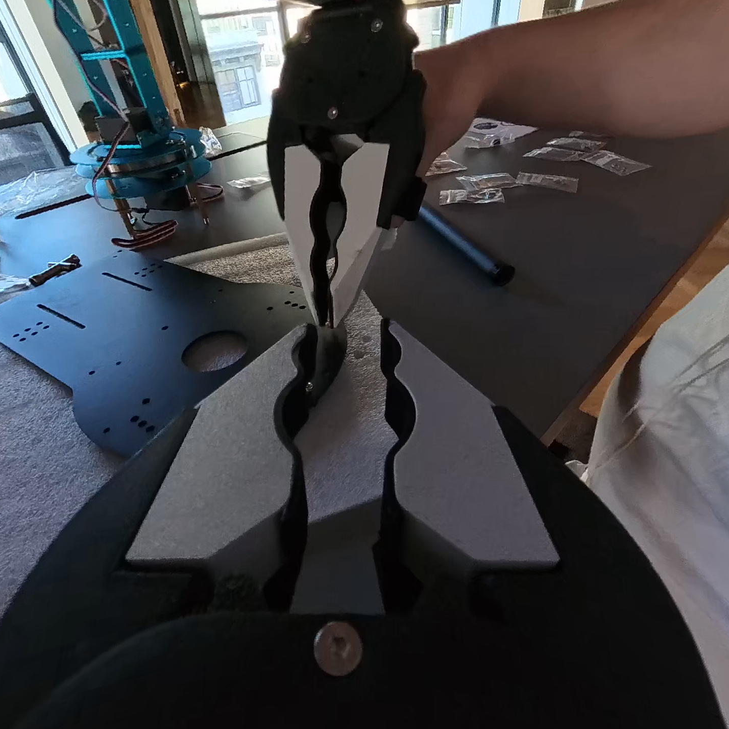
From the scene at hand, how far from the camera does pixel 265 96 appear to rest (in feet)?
12.588

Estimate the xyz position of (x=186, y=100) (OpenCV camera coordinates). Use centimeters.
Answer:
(-131.3, -193.5, 294.9)

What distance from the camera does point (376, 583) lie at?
0.154 meters

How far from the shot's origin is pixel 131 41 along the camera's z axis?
0.327m

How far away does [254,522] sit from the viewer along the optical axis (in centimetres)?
6.9

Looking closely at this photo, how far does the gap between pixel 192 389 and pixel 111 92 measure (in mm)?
317

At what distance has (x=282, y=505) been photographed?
0.072 metres

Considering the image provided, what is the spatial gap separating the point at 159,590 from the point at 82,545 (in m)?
0.017

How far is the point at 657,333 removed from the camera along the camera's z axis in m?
0.251

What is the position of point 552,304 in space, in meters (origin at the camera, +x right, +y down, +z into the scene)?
(0.126, -0.040, 0.281)

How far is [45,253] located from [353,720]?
0.486 meters

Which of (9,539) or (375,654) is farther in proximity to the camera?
(9,539)

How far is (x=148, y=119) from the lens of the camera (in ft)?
1.189

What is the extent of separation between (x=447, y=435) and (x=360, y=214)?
164 mm

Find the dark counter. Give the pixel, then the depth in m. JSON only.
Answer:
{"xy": [576, 298], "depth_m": 0.285}

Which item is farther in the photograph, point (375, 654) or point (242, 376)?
point (242, 376)

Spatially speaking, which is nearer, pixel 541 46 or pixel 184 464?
pixel 184 464

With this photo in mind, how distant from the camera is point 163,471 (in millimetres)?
78
